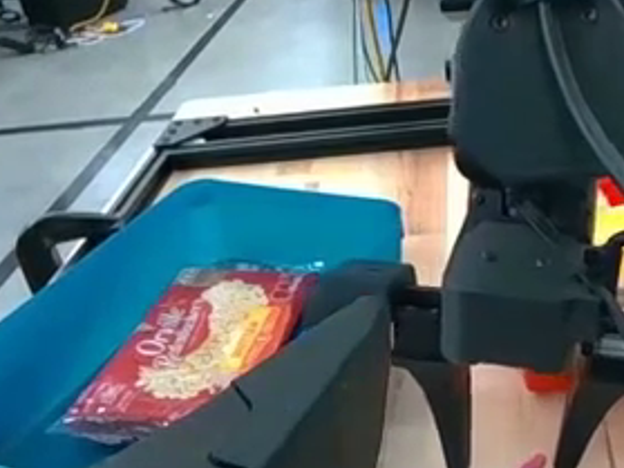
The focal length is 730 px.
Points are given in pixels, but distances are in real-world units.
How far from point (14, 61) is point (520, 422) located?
4.109 meters

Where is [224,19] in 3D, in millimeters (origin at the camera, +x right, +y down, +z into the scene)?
(-442, -1140, 3969)

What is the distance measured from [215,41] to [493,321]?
147.85 inches

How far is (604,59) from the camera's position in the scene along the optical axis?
200 millimetres

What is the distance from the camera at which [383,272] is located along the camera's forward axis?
1.040 ft

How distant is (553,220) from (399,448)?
0.679 ft

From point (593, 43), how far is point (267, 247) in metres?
0.389

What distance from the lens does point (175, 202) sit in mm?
568

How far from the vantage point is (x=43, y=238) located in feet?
2.034

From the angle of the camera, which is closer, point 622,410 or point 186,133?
point 622,410

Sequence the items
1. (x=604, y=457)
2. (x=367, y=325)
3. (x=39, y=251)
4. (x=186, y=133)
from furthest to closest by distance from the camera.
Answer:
(x=186, y=133), (x=39, y=251), (x=604, y=457), (x=367, y=325)

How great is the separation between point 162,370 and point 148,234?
121mm

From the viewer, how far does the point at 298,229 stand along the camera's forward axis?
542 mm

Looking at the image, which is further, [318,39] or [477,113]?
[318,39]

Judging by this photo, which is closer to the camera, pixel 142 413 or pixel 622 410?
pixel 622 410

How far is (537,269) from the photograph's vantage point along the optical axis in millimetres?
237

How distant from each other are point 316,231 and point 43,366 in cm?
18.8

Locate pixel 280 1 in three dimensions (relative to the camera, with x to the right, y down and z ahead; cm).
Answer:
(-16.6, -133.8, 423.4)

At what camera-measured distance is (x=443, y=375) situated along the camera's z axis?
0.307 metres

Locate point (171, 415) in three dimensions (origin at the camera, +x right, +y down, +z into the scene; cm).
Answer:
(-7.3, 9.9, 42.8)

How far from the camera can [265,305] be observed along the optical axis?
0.507 meters

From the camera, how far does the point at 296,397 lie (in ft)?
0.246

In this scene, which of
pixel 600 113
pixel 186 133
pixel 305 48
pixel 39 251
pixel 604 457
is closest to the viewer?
pixel 600 113
